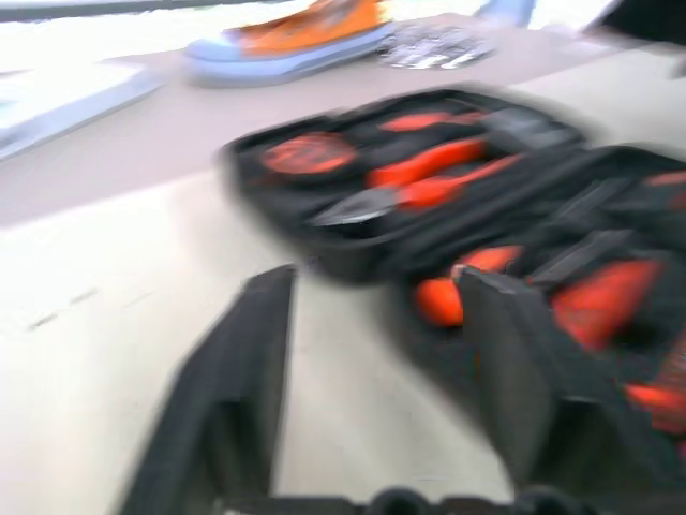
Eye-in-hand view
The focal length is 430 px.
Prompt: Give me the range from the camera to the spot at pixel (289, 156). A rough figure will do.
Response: 25 cm.

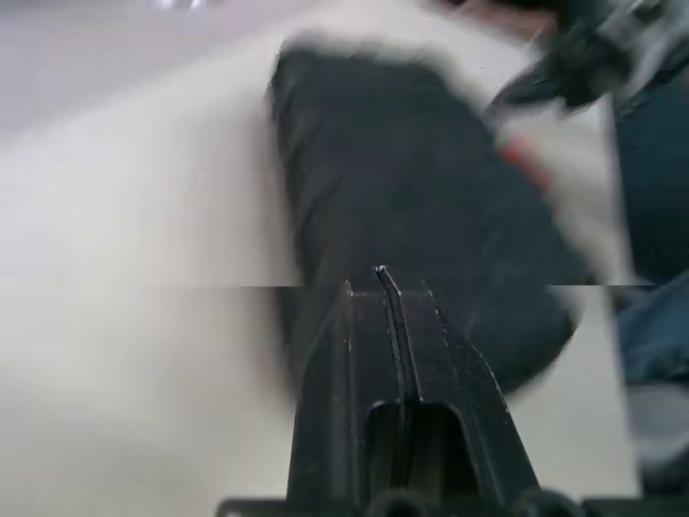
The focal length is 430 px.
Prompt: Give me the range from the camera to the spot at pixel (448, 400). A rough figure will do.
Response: 6 cm.

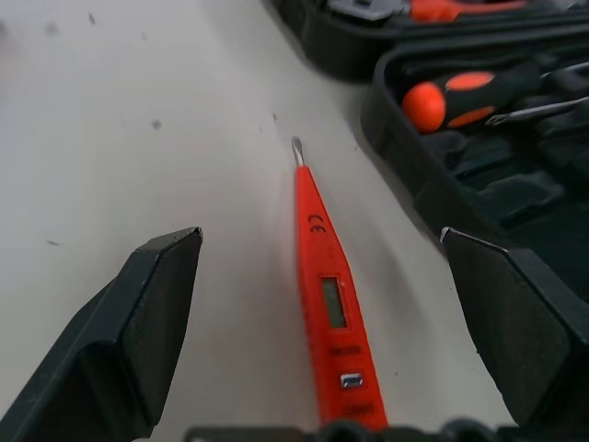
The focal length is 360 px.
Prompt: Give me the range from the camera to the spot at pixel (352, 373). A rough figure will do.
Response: 11 cm.

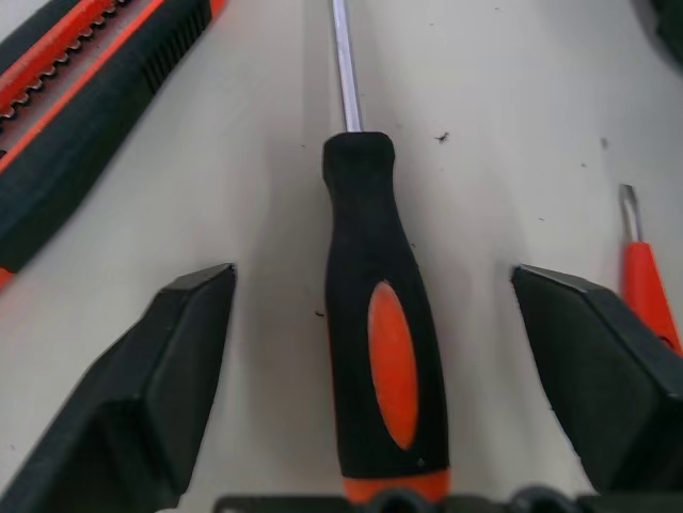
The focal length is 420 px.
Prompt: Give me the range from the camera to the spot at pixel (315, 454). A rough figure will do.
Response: 9 cm.

